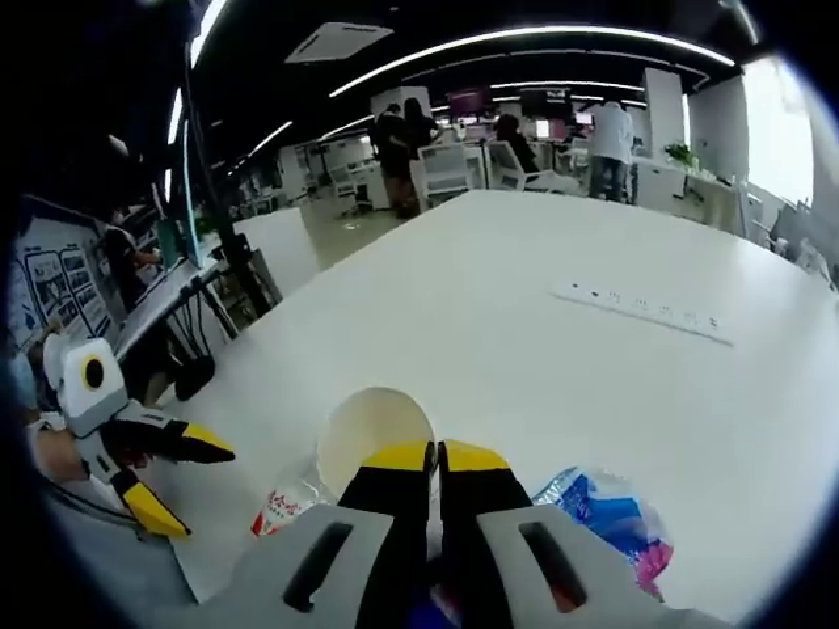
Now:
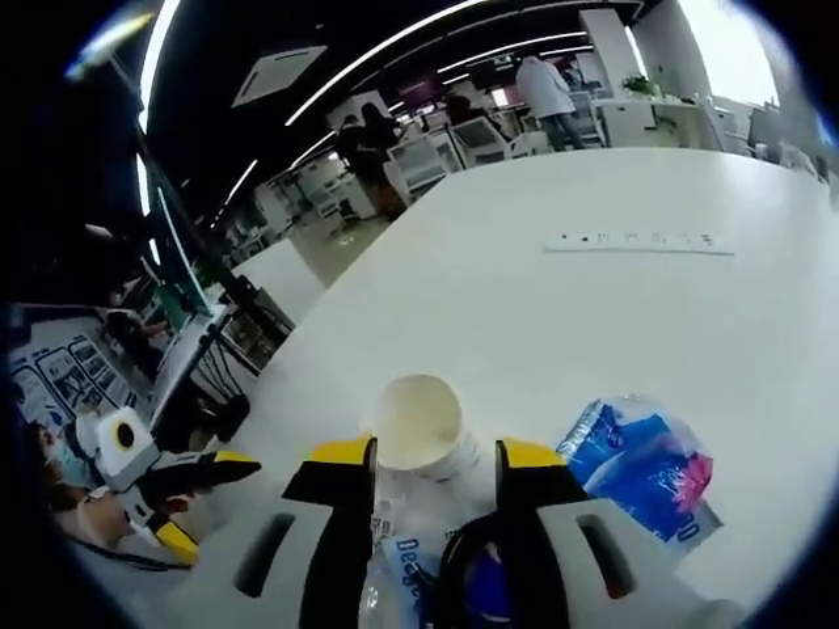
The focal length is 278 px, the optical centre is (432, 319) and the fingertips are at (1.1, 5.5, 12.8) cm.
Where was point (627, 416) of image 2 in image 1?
[601, 491]
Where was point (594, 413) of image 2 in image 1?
[568, 479]
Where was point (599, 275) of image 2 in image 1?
[600, 335]
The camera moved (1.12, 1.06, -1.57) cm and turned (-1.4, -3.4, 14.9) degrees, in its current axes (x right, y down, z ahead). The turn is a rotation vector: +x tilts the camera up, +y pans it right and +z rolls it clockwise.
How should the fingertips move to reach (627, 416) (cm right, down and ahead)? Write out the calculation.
In image 1: (601, 491)
Lens distortion: too large to triangulate
Depth by eye: about 13.5 cm
Right of the camera: about 12.2 cm
Down from the camera: about 6.1 cm
From the fingertips = (right, down, depth) - fingertips = (12.2, 6.1, 13.5) - (1.1, 5.5, 12.8) = (11.1, 0.6, 0.7) cm
Would closing now pinch that exact spot? no
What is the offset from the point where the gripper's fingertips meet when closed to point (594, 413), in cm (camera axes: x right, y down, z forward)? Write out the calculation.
In image 1: (568, 479)
Lens distortion: too large to triangulate
Depth by eye: about 15.8 cm
Right of the camera: about 11.0 cm
Down from the camera: about 6.4 cm
From the fingertips = (right, down, depth) - fingertips = (11.0, 6.4, 15.8) - (1.1, 5.5, 12.8) = (9.9, 0.9, 3.0) cm
Would closing now pinch that exact spot? no
